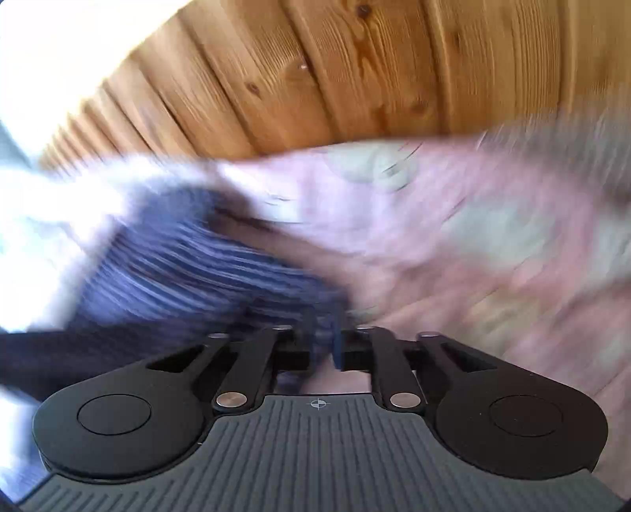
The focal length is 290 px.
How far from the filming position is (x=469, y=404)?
2.06 inches

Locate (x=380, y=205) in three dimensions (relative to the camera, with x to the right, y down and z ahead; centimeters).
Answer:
(3.5, -2.7, 17.9)

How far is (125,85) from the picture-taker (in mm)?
244

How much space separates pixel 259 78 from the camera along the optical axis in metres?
0.203

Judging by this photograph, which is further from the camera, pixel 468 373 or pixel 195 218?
pixel 195 218

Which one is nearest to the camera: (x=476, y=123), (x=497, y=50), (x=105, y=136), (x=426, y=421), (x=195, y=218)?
(x=426, y=421)

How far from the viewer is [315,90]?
7.85 inches

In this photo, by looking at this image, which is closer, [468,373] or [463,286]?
[468,373]

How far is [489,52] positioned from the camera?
125 mm

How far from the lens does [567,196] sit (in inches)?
4.37

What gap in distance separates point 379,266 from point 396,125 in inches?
4.18

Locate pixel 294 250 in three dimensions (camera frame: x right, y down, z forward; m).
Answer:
(-0.025, 0.001, 0.230)

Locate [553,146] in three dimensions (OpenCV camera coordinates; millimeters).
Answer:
(130, -58, 121)

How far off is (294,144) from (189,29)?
147 mm

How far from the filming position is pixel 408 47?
5.77 inches

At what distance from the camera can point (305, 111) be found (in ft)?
0.722

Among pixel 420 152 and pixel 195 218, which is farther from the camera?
pixel 195 218

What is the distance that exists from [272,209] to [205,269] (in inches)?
3.01

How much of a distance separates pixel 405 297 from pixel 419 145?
9.6 cm

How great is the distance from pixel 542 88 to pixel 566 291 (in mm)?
126

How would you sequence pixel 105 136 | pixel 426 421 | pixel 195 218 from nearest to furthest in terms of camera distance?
1. pixel 426 421
2. pixel 195 218
3. pixel 105 136

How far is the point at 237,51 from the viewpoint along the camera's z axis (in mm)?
185

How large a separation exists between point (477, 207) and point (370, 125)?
0.109m
